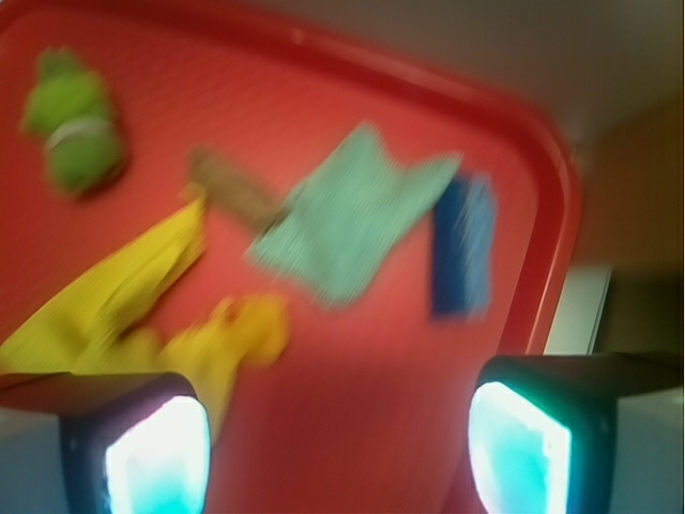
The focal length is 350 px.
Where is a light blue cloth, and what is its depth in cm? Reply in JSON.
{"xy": [362, 200], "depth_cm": 20.8}
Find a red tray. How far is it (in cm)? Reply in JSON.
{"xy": [353, 425], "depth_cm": 19.8}
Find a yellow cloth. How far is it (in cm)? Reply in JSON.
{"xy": [75, 334], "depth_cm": 18.0}
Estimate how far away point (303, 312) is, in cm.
20.1
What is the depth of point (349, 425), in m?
0.198
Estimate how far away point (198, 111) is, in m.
0.207
